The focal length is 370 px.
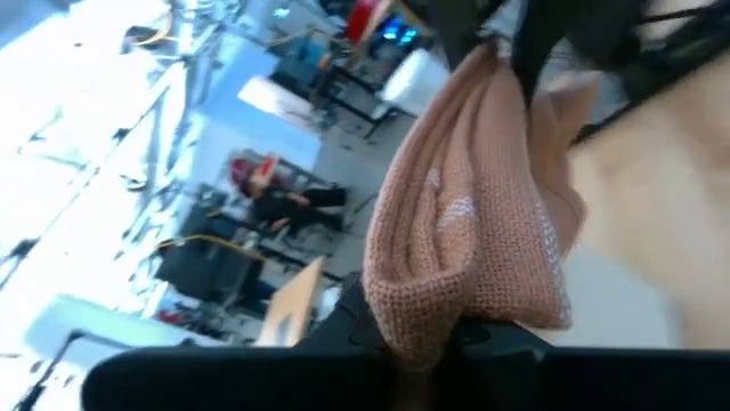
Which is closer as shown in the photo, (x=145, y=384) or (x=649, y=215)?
(x=145, y=384)

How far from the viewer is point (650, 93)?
50.1 cm

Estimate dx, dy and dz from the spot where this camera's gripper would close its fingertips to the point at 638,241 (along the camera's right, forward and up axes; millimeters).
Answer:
(300, 311, -18)

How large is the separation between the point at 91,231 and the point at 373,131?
2810 millimetres

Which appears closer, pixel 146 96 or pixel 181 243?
pixel 181 243

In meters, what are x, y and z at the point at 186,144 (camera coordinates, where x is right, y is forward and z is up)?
(-1.878, 3.798, 0.669)

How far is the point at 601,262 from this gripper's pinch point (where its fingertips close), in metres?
0.305

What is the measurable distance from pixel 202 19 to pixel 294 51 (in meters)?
1.030

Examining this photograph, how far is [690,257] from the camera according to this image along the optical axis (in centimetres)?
36.7

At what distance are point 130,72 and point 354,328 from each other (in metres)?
4.327

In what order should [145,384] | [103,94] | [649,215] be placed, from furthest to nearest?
[103,94], [649,215], [145,384]

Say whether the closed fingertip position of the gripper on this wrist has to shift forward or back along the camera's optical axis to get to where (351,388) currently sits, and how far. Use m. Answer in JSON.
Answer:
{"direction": "back", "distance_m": 0.074}

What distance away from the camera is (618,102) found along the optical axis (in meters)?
0.530

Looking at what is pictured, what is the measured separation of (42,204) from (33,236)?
26.8cm

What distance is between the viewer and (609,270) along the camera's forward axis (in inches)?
13.17

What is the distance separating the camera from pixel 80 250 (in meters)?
2.917

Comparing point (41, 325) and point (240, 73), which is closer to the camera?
point (41, 325)

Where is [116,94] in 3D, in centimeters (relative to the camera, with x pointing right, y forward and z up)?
(-234.2, 340.6, 107.1)

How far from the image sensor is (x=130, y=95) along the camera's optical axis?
11.412 feet

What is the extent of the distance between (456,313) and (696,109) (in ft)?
1.780

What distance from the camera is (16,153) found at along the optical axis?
284.6 cm

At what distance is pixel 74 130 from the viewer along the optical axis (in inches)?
124.23

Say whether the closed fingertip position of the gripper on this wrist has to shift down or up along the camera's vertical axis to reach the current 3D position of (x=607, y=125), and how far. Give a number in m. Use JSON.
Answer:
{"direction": "up", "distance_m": 0.144}

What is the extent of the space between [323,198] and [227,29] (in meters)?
2.201

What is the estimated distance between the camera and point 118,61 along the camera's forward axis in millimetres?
3441

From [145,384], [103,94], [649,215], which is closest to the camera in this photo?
[145,384]

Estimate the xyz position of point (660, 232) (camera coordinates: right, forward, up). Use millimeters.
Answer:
(323, 403, -25)
